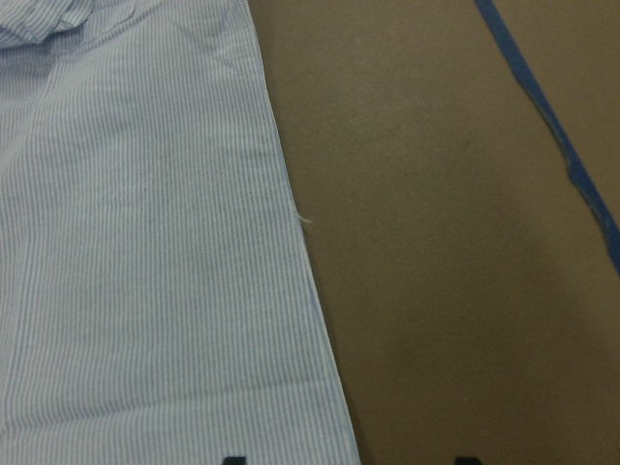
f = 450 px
| range to the spot at [243, 440] | 19.7 cm |
| the spot at [589, 422] observed depth | 18.1 cm |
| depth at the spot at [204, 34] | 29.3 cm |
| the spot at [557, 282] depth (from camera) | 20.3 cm |
| further back: the spot at [295, 334] or the spot at [469, 58] | The spot at [469, 58] |
